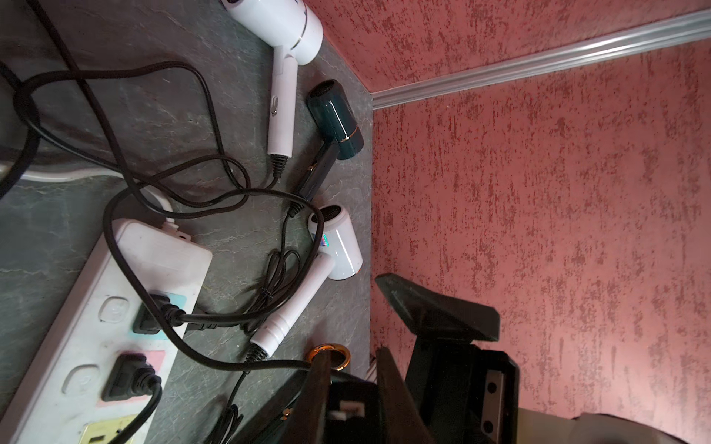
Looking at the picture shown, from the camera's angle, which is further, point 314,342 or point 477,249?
point 477,249

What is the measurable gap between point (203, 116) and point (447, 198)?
585 mm

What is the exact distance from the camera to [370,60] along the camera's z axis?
0.589 m

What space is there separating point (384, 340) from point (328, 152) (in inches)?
21.92

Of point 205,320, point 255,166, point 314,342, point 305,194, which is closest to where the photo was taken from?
point 205,320

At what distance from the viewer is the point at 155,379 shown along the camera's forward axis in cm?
17.1

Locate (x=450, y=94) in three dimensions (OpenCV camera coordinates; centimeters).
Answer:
(26.6, -32.1, 67.9)

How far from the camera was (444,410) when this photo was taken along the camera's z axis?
0.158m

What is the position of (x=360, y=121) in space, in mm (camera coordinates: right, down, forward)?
(19, -237, 638)

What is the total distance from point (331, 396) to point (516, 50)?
0.740 metres

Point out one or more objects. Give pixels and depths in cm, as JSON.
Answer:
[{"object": "power strip", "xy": [96, 288], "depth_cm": 17.0}]

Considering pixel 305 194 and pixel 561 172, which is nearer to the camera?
pixel 305 194

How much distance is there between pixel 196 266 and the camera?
0.762ft

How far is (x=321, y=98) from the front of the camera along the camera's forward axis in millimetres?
403

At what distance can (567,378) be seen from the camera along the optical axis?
1.822 feet

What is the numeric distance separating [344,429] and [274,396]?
0.367 metres

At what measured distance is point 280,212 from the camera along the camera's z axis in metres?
0.376

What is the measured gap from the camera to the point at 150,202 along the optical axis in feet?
0.701
